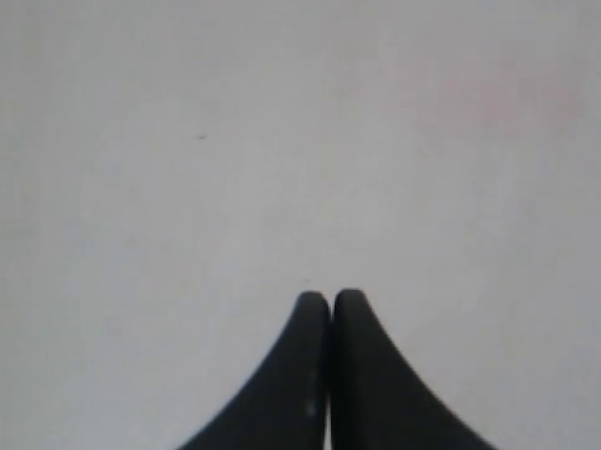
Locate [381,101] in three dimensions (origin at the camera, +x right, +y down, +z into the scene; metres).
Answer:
(0.029, -0.045, 0.219)

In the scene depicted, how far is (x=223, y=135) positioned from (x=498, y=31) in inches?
4.17

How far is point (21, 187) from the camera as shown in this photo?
0.754ft

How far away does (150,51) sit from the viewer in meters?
0.211

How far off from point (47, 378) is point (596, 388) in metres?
0.232

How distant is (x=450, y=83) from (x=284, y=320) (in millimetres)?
115

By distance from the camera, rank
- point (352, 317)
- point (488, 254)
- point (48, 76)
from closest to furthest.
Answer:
point (352, 317) < point (48, 76) < point (488, 254)

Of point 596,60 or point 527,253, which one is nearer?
point 596,60

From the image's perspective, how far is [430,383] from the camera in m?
0.267

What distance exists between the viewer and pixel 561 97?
0.721 ft

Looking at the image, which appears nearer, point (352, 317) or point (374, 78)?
point (352, 317)

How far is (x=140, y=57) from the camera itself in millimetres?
212

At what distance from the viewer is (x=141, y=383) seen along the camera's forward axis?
0.264 m

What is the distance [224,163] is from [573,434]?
0.197m

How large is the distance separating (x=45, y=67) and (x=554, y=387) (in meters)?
0.240

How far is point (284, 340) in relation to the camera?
97 mm

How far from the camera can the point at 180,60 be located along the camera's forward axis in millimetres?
212

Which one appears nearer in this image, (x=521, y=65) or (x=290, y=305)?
(x=521, y=65)

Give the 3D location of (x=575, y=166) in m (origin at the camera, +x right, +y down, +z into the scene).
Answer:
(0.106, -0.022, 0.230)

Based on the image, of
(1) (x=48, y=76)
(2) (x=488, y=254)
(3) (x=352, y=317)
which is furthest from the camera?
(2) (x=488, y=254)

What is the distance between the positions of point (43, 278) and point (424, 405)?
0.200 metres

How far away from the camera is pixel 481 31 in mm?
211

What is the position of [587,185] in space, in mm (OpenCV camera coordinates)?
(112, -15, 233)
